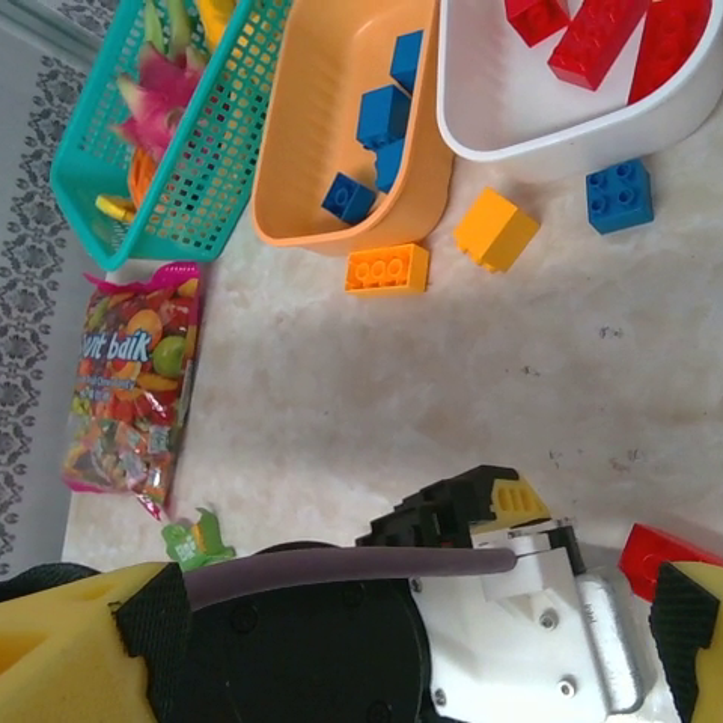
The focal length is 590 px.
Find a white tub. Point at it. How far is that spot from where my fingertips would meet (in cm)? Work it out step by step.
Where the fingertips would meet: at (421, 591), depth ≈ 9.3 cm
White tub: at (509, 116), depth ≈ 40.9 cm
Ahead = object depth − fingertip depth = 40.9 − 9.3 = 31.6 cm
Right of the fingertips ≈ 6.3 cm
Down from the fingertips ≈ -20.9 cm
Distance = √(ahead² + right² + down²) = √(31.6² + 6.3² + (-20.9)²) = 38.4 cm
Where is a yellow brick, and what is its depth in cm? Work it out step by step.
Position in the image: (496, 229)
Opposite edges: (473, 260), (515, 204)
Span in the image = √((515 − 473)² + (260 − 204)²) = 70 px
True span ≈ 4.2 cm
Distance = focal length × true span / span in the image = 590 × 4.2 / 70 = 35.4 cm
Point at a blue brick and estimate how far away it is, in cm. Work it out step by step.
Position in the image: (619, 189)
Opposite edges: (588, 204), (649, 189)
Span in the image = √((649 − 588)² + (204 − 189)²) = 63 px
True span ≈ 3.3 cm
Distance = focal length × true span / span in the image = 590 × 3.3 / 63 = 30.9 cm
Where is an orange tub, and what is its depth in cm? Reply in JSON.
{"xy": [338, 44], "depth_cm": 52.4}
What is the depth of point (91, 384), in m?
0.618
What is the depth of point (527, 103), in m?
0.402
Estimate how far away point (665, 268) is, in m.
0.329
